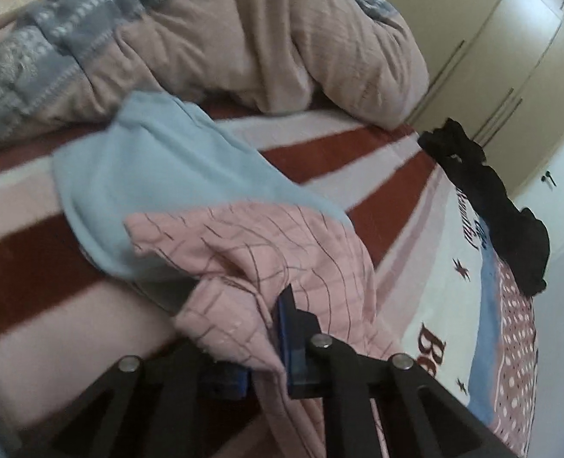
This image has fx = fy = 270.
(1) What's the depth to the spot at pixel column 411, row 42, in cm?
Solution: Approximately 46.1 centimetres.
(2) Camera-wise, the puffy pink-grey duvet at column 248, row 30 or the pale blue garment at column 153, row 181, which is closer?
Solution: The pale blue garment.
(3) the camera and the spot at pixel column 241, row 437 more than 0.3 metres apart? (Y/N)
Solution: N.
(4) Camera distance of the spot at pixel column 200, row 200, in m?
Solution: Approximately 0.197 metres.
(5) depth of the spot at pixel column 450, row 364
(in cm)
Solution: Approximately 24.6 centimetres.
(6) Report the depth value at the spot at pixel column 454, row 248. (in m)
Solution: Approximately 0.422 metres.
